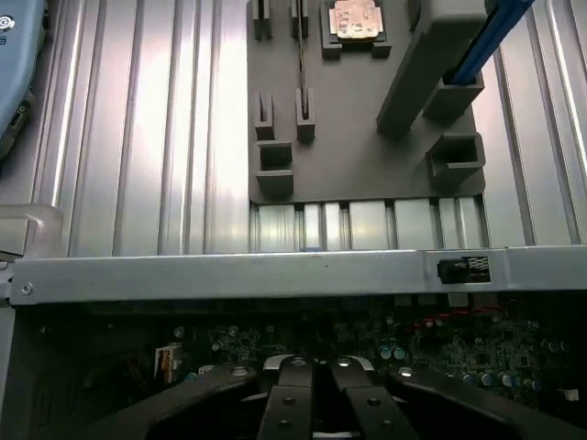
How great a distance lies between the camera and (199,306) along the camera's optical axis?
0.176 metres

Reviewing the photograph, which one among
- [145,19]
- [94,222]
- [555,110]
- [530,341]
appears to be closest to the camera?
[530,341]

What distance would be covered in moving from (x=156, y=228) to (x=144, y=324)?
9.6 centimetres

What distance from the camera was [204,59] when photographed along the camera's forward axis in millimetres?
371

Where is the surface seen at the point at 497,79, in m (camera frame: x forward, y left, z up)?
(0.359, -0.206, 0.146)

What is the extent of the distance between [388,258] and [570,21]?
0.415 m

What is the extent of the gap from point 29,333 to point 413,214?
284 mm

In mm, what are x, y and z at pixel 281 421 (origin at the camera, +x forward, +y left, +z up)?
(78, 3, -43)

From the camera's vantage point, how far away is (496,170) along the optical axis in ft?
1.091

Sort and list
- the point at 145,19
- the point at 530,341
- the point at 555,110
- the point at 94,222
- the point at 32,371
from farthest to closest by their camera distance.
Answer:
1. the point at 145,19
2. the point at 555,110
3. the point at 94,222
4. the point at 530,341
5. the point at 32,371

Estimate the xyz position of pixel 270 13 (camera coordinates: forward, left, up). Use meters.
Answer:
(0.375, 0.024, 0.222)

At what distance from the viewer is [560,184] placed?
328mm

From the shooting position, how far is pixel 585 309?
0.913 feet

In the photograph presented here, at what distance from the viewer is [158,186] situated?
33.4 centimetres

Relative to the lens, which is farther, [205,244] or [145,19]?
[145,19]

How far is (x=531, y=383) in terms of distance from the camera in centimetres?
26.6

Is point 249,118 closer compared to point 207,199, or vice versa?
point 207,199

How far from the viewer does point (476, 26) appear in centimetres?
21.1

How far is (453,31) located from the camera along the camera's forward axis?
0.216 m

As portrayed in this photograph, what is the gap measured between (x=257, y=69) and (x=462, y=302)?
0.939 ft

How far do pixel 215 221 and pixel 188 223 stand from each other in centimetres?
2.5

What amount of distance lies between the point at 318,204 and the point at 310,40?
175 millimetres
